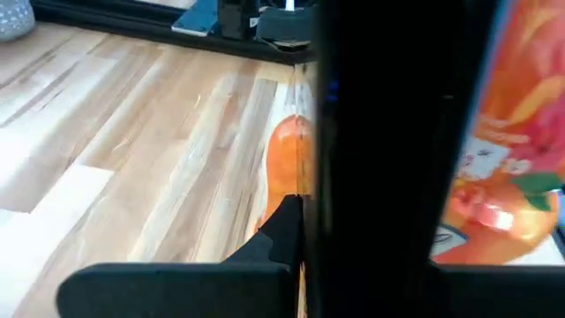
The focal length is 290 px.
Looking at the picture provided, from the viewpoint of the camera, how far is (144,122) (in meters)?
0.306

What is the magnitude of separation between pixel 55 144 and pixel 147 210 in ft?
0.406

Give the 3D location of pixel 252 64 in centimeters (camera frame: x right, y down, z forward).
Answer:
(-4.8, -13.9, 40.9)

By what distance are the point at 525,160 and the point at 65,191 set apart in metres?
0.300

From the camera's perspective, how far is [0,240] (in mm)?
206

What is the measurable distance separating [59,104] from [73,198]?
13.5 cm

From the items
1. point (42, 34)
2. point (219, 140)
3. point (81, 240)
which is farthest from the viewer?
point (42, 34)

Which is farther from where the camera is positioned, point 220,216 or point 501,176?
point 220,216

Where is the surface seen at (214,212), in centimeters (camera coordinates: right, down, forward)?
(-6.0, 4.3, 24.5)

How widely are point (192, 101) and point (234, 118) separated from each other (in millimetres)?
58

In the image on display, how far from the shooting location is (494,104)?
7.5 cm

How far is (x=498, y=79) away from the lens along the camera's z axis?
72 mm

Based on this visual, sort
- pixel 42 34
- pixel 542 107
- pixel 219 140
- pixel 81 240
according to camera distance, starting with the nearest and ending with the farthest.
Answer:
1. pixel 542 107
2. pixel 81 240
3. pixel 219 140
4. pixel 42 34

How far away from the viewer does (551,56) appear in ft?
0.219

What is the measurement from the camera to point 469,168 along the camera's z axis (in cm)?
8.3

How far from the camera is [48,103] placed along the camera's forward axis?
30.5 cm

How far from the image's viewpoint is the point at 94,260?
206 millimetres

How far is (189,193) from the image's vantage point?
0.835ft

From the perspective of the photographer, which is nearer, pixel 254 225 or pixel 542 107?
pixel 542 107

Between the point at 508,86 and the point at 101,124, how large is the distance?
0.334 m

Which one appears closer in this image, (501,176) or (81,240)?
(501,176)

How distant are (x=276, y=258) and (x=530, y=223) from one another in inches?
3.12

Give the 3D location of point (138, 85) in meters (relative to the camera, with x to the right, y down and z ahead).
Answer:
(-0.180, -0.094, 0.348)
